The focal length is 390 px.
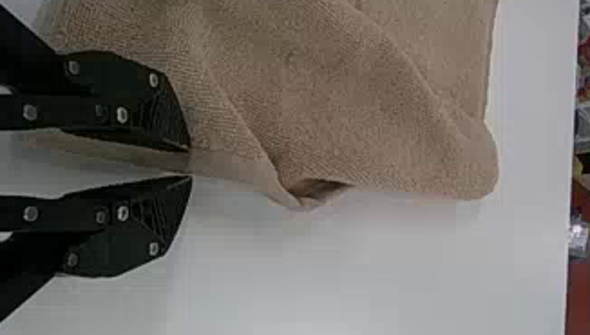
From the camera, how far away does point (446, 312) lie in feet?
0.984

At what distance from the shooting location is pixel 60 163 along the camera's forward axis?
0.621 ft

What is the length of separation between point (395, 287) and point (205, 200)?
0.150 m

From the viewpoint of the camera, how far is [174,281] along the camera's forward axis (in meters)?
0.207

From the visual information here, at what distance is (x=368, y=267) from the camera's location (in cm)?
26.9

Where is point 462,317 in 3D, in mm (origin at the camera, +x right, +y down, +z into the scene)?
(135, 121, 308)

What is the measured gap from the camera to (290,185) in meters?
0.235

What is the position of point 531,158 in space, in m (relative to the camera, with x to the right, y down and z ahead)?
(0.247, -0.009, 0.392)

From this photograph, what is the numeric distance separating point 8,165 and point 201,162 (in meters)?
0.081

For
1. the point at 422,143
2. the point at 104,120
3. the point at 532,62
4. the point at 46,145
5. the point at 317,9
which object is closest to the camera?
the point at 104,120

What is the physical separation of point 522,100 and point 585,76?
1375 mm

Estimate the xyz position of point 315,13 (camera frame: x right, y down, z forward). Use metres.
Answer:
(0.013, -0.092, 0.232)

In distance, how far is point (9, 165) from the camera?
0.180 meters

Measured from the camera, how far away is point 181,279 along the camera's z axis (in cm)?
20.9

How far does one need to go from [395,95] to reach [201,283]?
6.72 inches

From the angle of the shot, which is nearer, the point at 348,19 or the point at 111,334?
the point at 111,334

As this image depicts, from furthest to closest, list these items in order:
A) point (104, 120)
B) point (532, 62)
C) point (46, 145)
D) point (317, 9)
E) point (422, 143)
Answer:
point (532, 62), point (422, 143), point (317, 9), point (46, 145), point (104, 120)

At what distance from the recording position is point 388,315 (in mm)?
271

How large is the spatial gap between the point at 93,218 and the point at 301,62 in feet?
0.504

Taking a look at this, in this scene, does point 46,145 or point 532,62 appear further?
point 532,62

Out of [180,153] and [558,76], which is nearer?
[180,153]

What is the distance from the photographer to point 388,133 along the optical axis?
10.50 inches

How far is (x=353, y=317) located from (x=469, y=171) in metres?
0.140
